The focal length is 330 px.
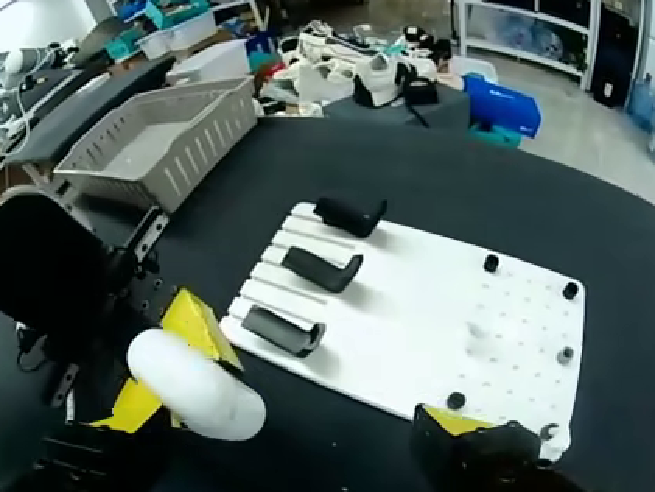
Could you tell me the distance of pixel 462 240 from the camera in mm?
292

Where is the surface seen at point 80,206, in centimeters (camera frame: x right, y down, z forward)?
(-45.4, -9.1, 48.3)

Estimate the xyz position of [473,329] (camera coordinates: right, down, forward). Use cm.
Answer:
(11.4, 6.1, 23.0)

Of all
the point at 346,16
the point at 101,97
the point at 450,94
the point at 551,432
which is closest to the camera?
the point at 551,432

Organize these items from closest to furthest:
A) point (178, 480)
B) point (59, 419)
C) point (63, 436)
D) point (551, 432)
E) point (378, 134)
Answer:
1. point (63, 436)
2. point (551, 432)
3. point (178, 480)
4. point (59, 419)
5. point (378, 134)

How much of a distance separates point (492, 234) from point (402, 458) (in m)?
0.216

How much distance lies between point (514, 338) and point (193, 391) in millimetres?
229

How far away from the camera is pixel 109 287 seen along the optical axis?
0.493 ft

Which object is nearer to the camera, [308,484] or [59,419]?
[308,484]

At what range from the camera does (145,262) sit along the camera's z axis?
169mm

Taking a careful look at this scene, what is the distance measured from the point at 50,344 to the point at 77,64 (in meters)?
4.541

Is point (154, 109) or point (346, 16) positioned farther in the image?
point (346, 16)

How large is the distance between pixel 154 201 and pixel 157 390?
33.5cm

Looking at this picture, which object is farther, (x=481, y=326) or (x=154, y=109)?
(x=154, y=109)

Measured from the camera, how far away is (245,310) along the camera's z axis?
27.3 centimetres

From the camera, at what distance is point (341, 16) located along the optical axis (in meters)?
3.588

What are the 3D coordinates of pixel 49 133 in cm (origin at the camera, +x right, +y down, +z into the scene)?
(-121.9, -57.1, 102.1)

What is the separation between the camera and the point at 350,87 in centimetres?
81.7

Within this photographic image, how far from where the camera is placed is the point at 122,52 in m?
2.436

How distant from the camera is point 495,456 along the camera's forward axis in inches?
2.37

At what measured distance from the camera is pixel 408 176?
0.358 m

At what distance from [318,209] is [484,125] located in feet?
3.816

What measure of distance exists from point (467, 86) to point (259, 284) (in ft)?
4.067
